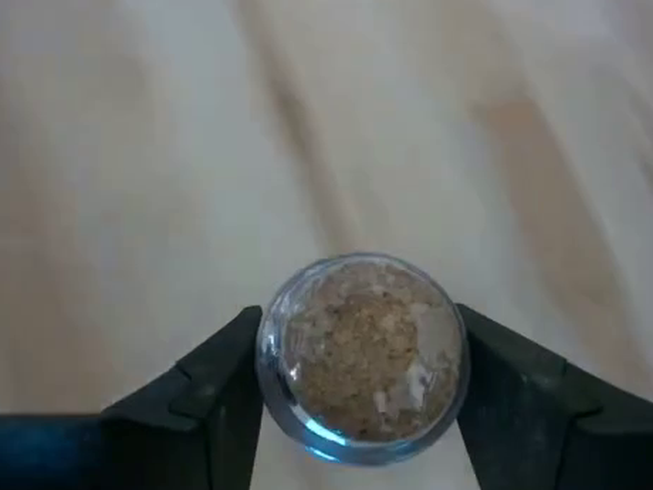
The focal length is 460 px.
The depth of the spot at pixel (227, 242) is 16 centimetres.
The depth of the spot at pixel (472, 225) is 18 centimetres.
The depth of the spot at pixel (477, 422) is 8 centimetres.
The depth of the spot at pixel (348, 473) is 15 centimetres.
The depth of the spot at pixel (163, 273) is 15 centimetres.
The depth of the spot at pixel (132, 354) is 15 centimetres.
